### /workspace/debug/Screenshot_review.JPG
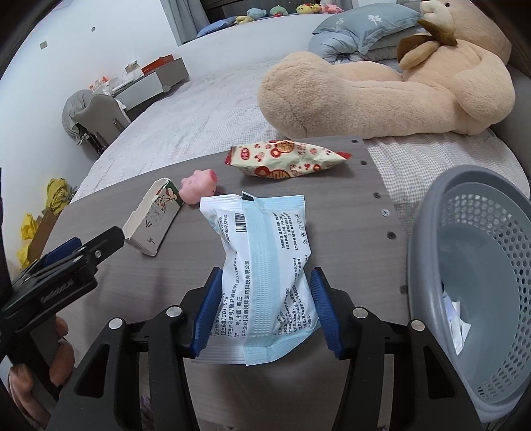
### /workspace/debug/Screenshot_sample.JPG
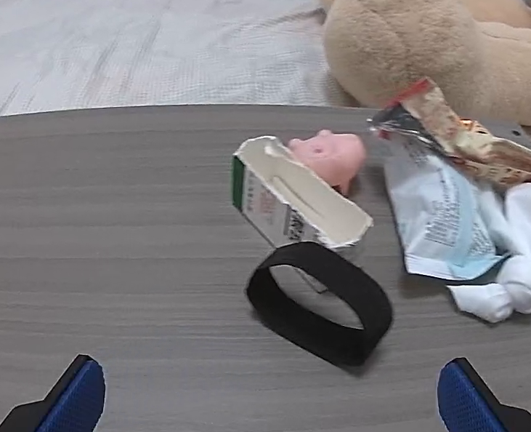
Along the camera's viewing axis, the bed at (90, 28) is 682 millimeters out.
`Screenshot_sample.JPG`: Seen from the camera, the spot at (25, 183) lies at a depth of 266 millimeters.
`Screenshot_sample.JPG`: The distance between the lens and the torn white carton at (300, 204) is 210 millimeters.
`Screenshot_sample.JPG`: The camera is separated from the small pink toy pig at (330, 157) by 252 millimeters.
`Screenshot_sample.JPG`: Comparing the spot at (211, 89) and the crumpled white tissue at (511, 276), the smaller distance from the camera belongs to the crumpled white tissue at (511, 276).
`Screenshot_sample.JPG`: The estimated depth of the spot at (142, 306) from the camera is 207 millimeters.
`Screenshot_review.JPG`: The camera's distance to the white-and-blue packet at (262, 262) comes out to 101 millimeters.
